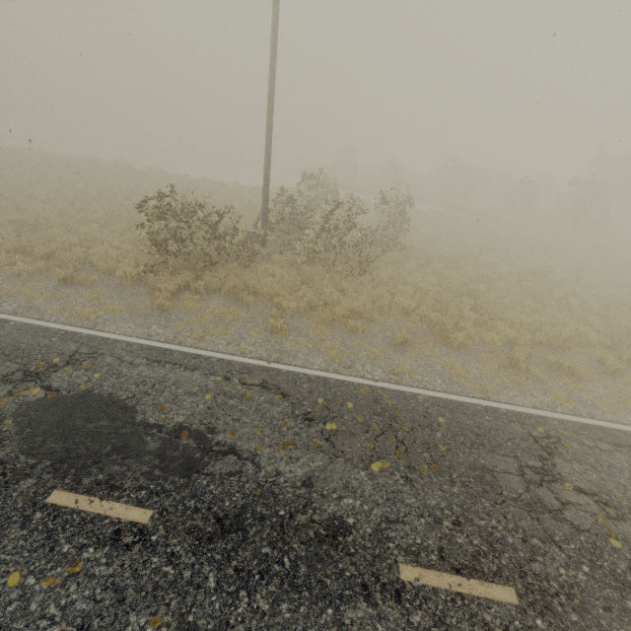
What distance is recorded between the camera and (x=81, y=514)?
435 centimetres

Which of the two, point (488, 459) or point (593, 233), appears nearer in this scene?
point (488, 459)

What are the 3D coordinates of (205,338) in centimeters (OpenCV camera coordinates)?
(-288, 61, 826)

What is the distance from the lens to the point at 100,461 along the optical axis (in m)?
4.99

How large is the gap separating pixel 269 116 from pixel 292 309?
7347 mm

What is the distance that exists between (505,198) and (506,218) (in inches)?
143

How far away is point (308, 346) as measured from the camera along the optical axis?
8.47m

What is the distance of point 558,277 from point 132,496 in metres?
17.3

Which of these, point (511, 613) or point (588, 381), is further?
point (588, 381)

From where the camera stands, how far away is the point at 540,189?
34.0m

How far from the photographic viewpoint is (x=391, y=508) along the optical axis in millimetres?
4867

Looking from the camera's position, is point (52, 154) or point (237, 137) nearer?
point (52, 154)

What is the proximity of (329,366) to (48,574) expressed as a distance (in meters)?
5.70

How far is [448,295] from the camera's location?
11.0 m

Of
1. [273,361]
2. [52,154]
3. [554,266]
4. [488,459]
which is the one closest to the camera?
[488,459]

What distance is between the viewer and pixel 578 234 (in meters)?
21.6

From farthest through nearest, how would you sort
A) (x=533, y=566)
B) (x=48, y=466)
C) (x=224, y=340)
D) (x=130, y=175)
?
(x=130, y=175) → (x=224, y=340) → (x=48, y=466) → (x=533, y=566)

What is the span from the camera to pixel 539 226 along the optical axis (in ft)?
74.0

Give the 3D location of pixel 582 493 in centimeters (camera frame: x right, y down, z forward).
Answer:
(459, 306, 543)

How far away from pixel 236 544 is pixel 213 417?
2.23 metres

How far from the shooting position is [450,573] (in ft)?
13.9
